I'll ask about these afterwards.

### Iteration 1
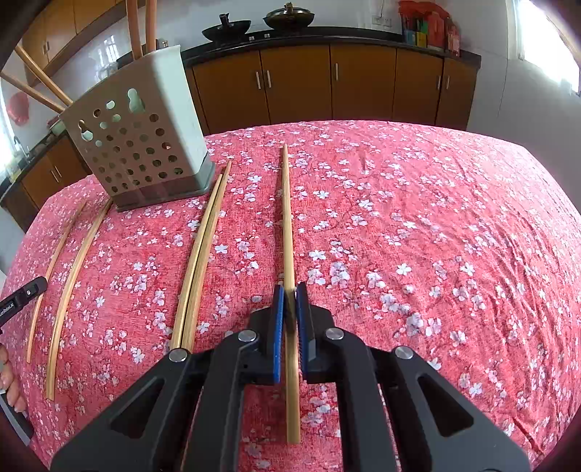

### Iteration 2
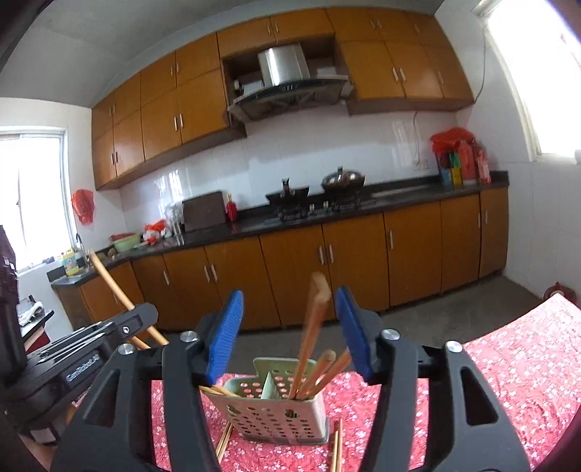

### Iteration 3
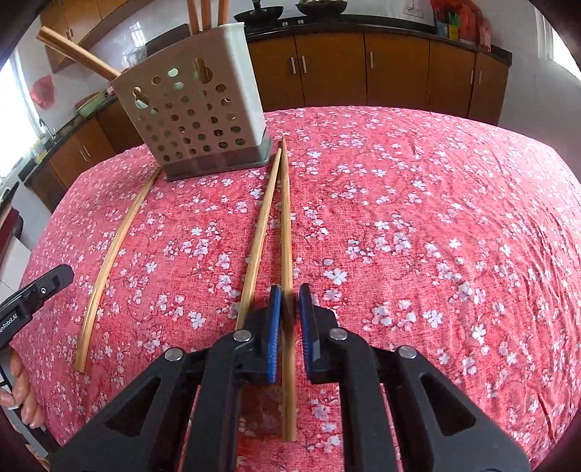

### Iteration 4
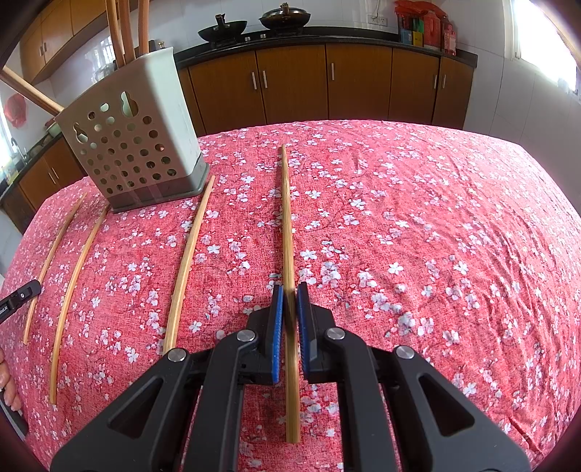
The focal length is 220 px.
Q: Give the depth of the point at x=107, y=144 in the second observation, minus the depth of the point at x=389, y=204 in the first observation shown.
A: 1.317 m
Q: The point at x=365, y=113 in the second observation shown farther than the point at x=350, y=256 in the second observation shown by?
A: 0.265 m
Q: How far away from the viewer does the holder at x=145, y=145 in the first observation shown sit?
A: 0.156 m
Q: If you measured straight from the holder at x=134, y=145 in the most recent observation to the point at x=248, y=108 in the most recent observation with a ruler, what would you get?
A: 1.181 m
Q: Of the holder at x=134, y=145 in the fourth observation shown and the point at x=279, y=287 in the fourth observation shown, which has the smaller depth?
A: the point at x=279, y=287 in the fourth observation shown
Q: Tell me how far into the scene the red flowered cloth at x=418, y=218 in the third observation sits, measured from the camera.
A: 0.150 m
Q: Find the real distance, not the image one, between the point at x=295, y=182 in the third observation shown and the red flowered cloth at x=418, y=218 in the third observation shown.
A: 0.108 m
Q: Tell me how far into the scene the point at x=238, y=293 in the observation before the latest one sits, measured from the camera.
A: 0.137 m
